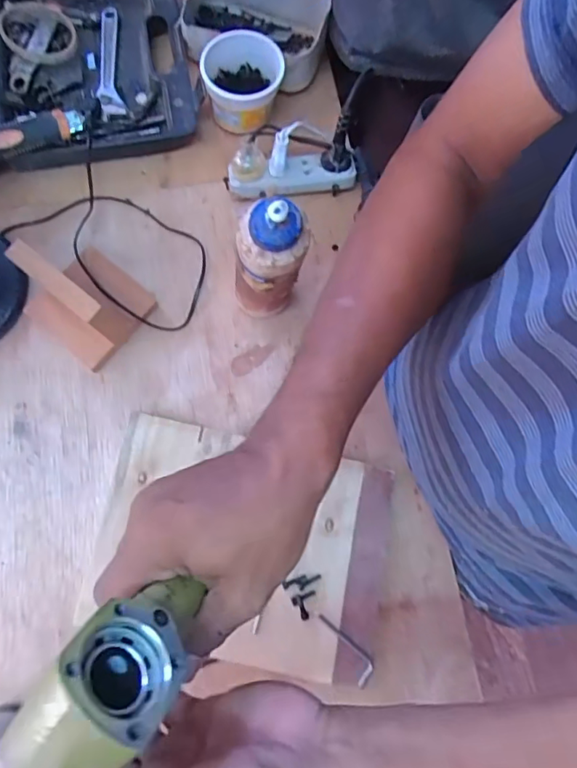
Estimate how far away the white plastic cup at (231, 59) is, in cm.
61.3
